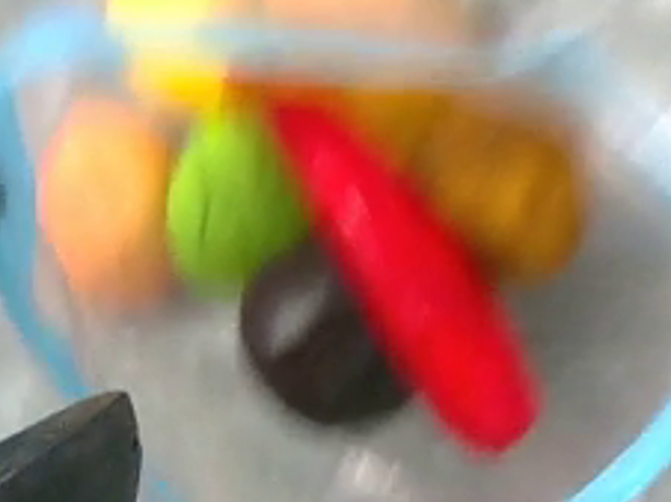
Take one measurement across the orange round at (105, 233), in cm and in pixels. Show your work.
Real size: about 7.3 cm
Edge pixels: (105, 99), (105, 310)
Apparent size = 310 - 99 = 211 px
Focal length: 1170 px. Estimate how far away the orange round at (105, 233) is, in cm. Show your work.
Distance from the camera = focal length * real size / apparent size = 1170 * 7.3 / 211 = 40.5 cm
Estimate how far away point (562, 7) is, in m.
0.407
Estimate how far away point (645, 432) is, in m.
0.375
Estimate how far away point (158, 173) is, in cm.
38.5
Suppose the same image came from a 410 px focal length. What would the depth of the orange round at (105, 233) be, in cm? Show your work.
Distance from the camera = focal length * real size / apparent size = 410 * 7.3 / 211 = 14.2 cm
